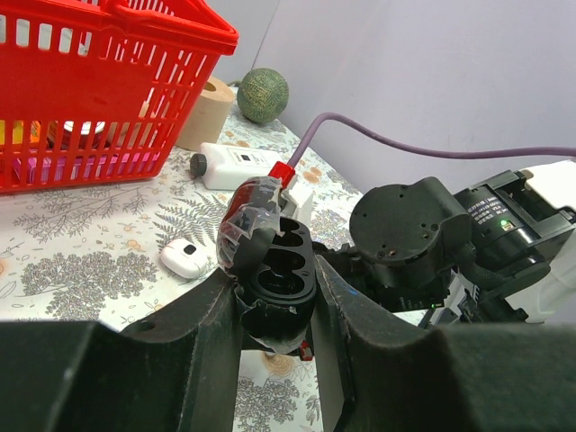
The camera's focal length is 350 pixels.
What is the direct line distance between pixel (85, 67) and the black charging case located at (281, 256) (centimetres)? Roughly is fine.
32cm
Is the separation between the black charging case located at (281, 256) and the camera under 20cm?
Yes
Checking: how far is pixel (85, 67) from my camera right now (centimetres)? Roughly is fine.
33cm
Pixel (344, 325): less than 10cm from camera?
Yes
What's the 3D distance pixel (429, 35) to pixel (483, 228) (centimetres)? Roughly is fine.
60cm
From the camera, how far is pixel (483, 228) (centimetres)? Roughly is fine.
26cm
What's the z-distance of pixel (520, 369) from the camera (centimetres)? Roughly is fine.
3cm
